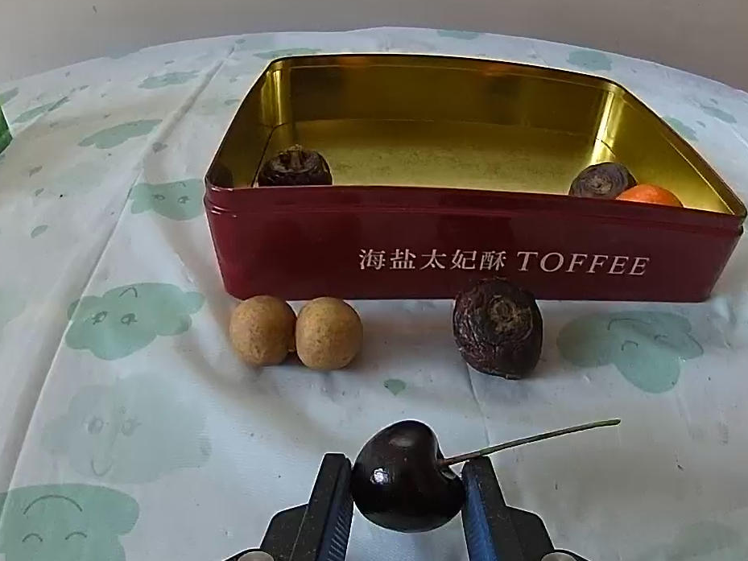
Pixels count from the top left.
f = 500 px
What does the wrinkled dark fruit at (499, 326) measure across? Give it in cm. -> The wrinkled dark fruit at (499, 326): about 3.2 centimeters.
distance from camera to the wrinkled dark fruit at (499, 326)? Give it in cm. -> Estimated at 16.8 centimeters.
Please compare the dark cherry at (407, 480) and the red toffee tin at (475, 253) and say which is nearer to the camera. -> Going with the dark cherry.
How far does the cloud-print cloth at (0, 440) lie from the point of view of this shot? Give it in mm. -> Looks like 140 millimeters.
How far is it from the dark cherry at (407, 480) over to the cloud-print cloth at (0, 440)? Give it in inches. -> That's roughly 6.3 inches.
